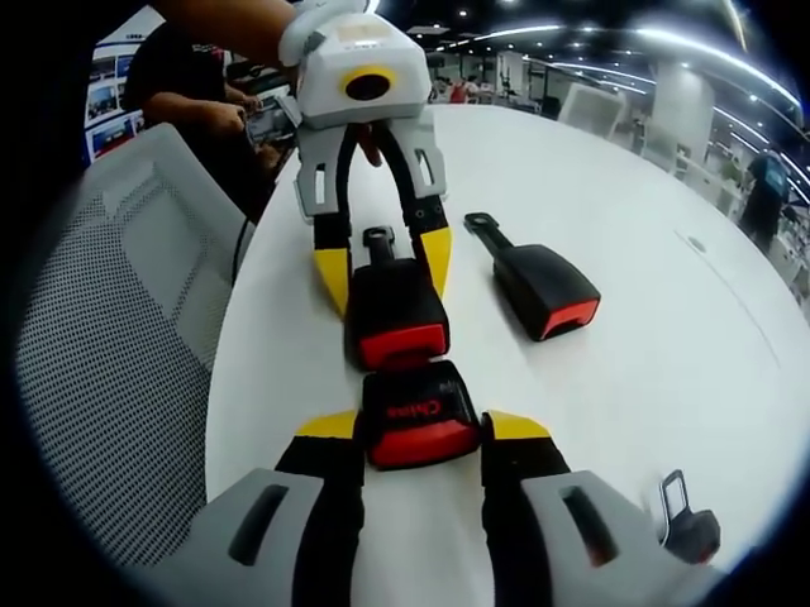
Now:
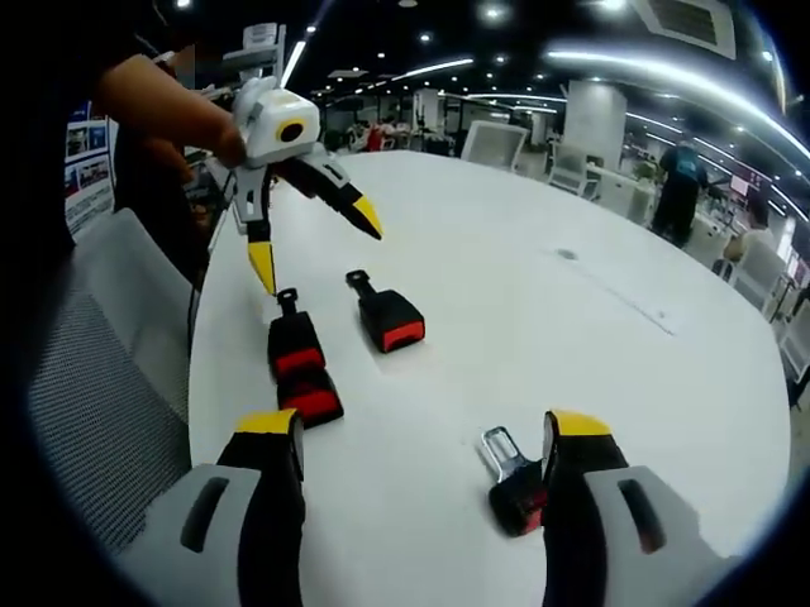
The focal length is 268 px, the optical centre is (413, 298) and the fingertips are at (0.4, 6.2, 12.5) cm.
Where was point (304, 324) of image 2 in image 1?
[415, 280]
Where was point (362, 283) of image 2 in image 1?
[489, 230]
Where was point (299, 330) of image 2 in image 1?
[405, 291]
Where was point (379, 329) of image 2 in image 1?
[544, 303]
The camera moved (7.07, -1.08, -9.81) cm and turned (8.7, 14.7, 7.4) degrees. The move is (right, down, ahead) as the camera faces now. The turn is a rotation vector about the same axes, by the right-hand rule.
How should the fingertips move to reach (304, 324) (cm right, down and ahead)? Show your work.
In image 1: (415, 280)
Lens distortion: too large to triangulate
Depth ≈ 25.4 cm
Right of the camera ≈ -11.0 cm
Down from the camera ≈ 2.6 cm
From the fingertips = (right, down, depth) − fingertips = (-11.0, 2.6, 25.4) − (0.4, 6.2, 12.5) = (-11.4, -3.6, 12.9) cm
Between the fingers? no
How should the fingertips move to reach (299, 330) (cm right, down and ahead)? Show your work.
In image 1: (405, 291)
Lens distortion: too large to triangulate
Depth ≈ 24.6 cm
Right of the camera ≈ -11.2 cm
Down from the camera ≈ 3.2 cm
From the fingertips = (right, down, depth) − fingertips = (-11.2, 3.2, 24.6) − (0.4, 6.2, 12.5) = (-11.6, -3.0, 12.1) cm
Between the fingers? no
